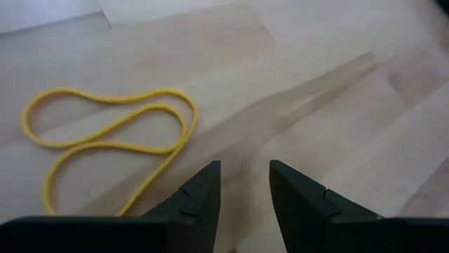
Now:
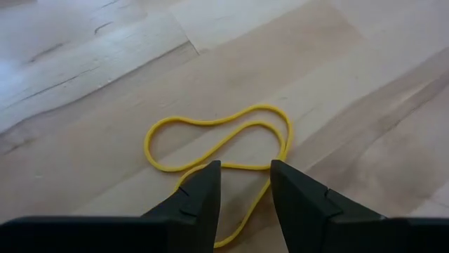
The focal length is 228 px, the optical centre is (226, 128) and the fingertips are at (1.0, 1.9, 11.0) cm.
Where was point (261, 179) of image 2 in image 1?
[156, 162]
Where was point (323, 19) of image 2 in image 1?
[244, 20]
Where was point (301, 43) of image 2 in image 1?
[219, 38]
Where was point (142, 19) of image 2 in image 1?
out of view
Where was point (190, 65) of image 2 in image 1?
[98, 37]
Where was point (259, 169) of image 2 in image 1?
[157, 153]
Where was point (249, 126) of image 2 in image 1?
[152, 109]
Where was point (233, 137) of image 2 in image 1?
[134, 118]
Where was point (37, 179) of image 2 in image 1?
out of view
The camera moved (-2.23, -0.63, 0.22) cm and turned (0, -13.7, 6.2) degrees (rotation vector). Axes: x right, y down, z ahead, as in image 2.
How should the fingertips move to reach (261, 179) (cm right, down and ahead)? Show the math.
Same point in image 1: (156, 162)
Lens distortion: small
Without the rotation = (156, 162) rotated by (0, 13.7, -6.2) degrees = (216, 165)
Disparity in x = 216 − 261 = -45 px
Pixels from centre = 216 − 226 = -10 px
Depth = (focal length × move right − pixels from centre × move ahead) ÷ disparity = (228 × (-2.23) − (-10) × 0.22) ÷ (-45) = (-508.44 − (-2.2)) ÷ (-45) = -506.24 ÷ (-45) = 11.2 cm
Right of the camera = (x − centre x) × depth ÷ focal length = (261 − 226) × 11.2 ÷ 228 = 1.7 cm
Down from the camera = (y − centre y) × depth ÷ focal length = (179 − 128) × 11.2 ÷ 228 = 2.5 cm
Offset = (right, down, depth) − fingertips = (1.7, 2.5, 11.2) − (1.0, 1.9, 11.0) = (0.7, 0.6, 0.2) cm
If I closed now, would that point be between the fingertips? yes
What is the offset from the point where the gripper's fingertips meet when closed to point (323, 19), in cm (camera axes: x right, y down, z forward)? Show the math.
Same point in image 1: (244, 20)
Lens distortion: small
Without the rotation = (244, 20) rotated by (0, 13.7, -6.2) degrees = (288, 11)
Disparity in x = 288 − 323 = -35 px
Pixels from centre = 288 − 226 = 62 px
Depth = (focal length × move right − pixels from centre × move ahead) ÷ disparity = (228 × (-2.23) − 62 × 0.22) ÷ (-35) = (-508.44 − 13.64) ÷ (-35) = -522.08 ÷ (-35) = 14.9 cm
Right of the camera = (x − centre x) × depth ÷ focal length = (323 − 226) × 14.9 ÷ 228 = 6.3 cm
Down from the camera = (y − centre y) × depth ÷ focal length = (19 − 128) × 14.9 ÷ 228 = -7.1 cm
Offset = (right, down, depth) − fingertips = (6.3, -7.1, 14.9) − (1.0, 1.9, 11.0) = (5.3, -9.0, 3.9) cm
If I closed now, would that point be between the fingertips? no
